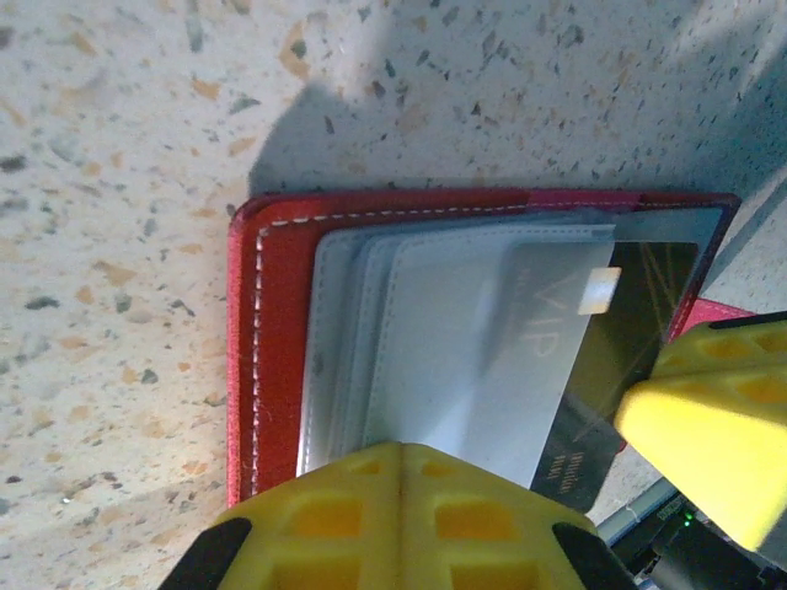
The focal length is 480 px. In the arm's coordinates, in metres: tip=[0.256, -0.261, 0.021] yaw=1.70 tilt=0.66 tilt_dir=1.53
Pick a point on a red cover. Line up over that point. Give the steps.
Red cover: pixel (277, 230)
Spot straight below the gripper: (365, 431)
Offset right in the image ≈ -0.013 m
Offset up in the image ≈ 0.052 m
Image right, in the arm's axes = (cos(yaw), sin(yaw)) = (cos(1.70), sin(1.70)) = (-0.129, 0.992)
Image up, in the arm's axes = (-sin(yaw), cos(yaw)) = (-0.992, -0.129)
Move = offset right × image right + offset up × image up = -0.013 × (-0.129, 0.992) + 0.052 × (-0.992, -0.129) = (-0.050, -0.020) m
New position = tip + move = (0.256, -0.261) + (-0.050, -0.020) = (0.206, -0.281) m
Distance to move = √((-0.050)² + (-0.020)²) = 0.054 m
Lined up to begin with (within 0.02 m)? 0.054 ≥ 0.02, so no
